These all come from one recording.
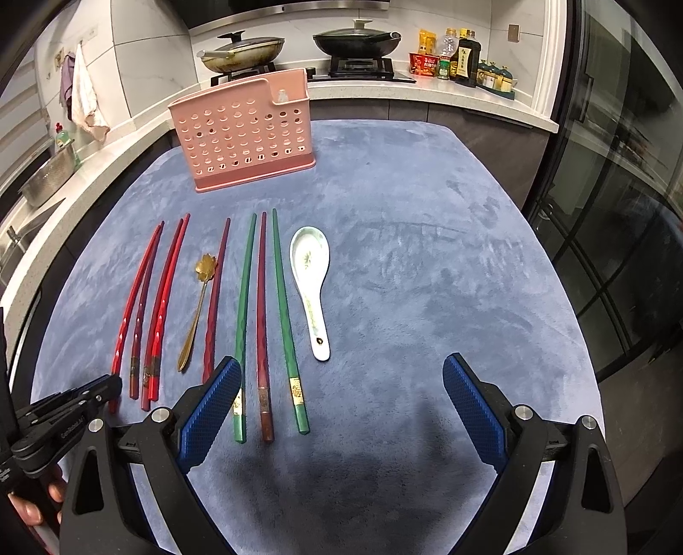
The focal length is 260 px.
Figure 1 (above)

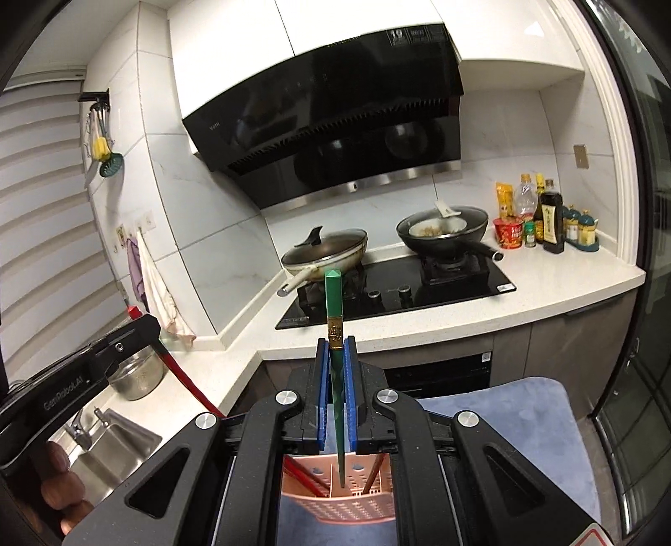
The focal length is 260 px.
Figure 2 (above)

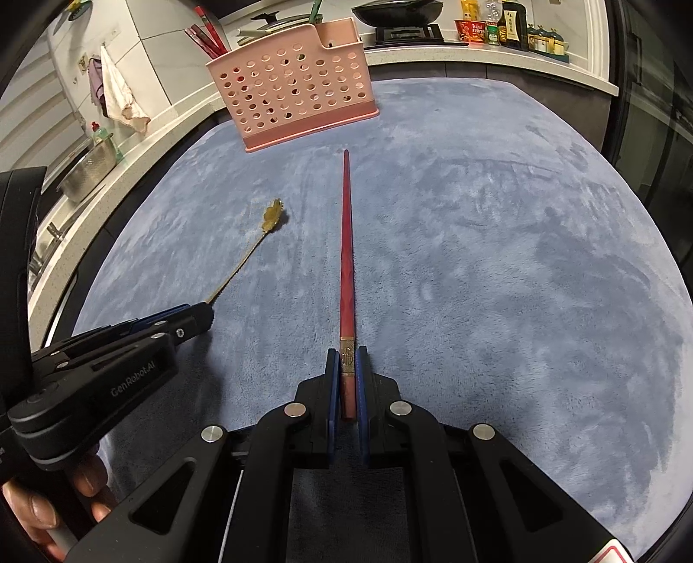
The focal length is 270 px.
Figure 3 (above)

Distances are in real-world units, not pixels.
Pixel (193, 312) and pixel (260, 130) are 26 cm apart.
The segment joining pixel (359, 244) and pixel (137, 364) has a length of 14 cm.
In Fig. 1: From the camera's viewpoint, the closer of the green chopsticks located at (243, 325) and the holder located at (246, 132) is the green chopsticks.
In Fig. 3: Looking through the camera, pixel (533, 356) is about 10 cm away.
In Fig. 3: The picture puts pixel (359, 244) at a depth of 17 cm.
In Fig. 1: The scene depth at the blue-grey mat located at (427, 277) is 23 cm.
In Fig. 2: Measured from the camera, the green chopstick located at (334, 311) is 13 cm away.
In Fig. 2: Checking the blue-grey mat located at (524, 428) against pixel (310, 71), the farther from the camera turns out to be pixel (310, 71).
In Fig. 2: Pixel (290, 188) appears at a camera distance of 102 cm.
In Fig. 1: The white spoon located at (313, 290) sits 22 cm from the camera.
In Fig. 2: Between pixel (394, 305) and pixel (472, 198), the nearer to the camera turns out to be pixel (394, 305).
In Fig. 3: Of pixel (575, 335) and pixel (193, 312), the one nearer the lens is pixel (575, 335).
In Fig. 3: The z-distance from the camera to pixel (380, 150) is 23 cm.
